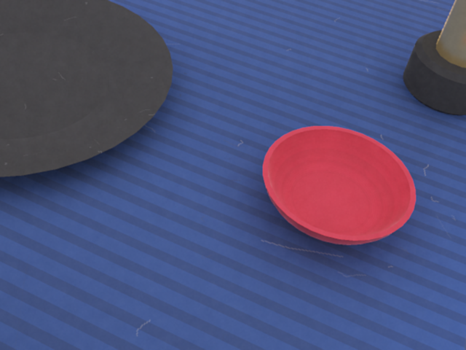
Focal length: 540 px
the bowl near (338, 184) depth (from camera) (centimetres) ... 34
depth order the spot at (386, 200) vs the spot at (389, 140) - farther ... spot at (389, 140)
estimated depth of the spot at (5, 135) (centimetres) ... 34
range the spot at (389, 140) to the bowl near (338, 184) (centimetres) ... 7
